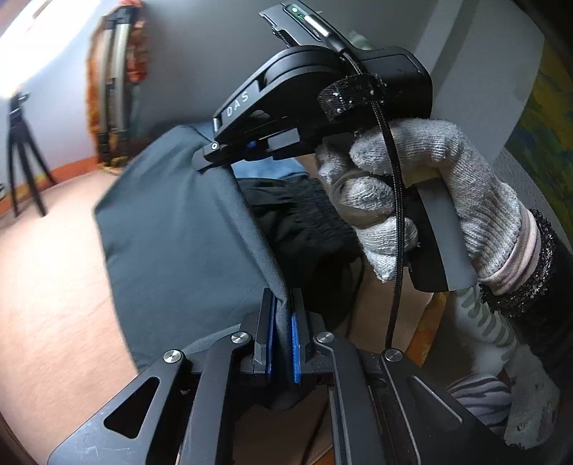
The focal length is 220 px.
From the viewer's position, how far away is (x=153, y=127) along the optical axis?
36.8cm

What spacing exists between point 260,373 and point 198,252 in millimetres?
101

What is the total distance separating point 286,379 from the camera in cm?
8.8

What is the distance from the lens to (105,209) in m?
0.177

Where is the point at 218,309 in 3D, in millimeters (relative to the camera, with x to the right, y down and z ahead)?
(-41, 45, 132)

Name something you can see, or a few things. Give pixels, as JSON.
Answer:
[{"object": "dark pants", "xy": [172, 229]}]

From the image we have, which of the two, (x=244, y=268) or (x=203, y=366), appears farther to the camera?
(x=244, y=268)

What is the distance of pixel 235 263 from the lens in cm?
13.5

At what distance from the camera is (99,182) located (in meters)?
0.256

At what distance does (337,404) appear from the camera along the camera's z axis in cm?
4.7

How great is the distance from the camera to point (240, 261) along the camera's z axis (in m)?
0.134

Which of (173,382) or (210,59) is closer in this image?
(173,382)

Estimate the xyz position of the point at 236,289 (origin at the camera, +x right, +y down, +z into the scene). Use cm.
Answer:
(-2.8, 3.2, 13.1)

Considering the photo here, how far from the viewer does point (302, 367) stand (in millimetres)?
66

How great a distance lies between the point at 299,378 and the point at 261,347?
0.060ft

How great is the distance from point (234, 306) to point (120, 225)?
14.7cm

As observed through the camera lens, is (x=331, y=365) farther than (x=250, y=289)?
No

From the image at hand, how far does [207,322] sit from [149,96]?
17.15 inches
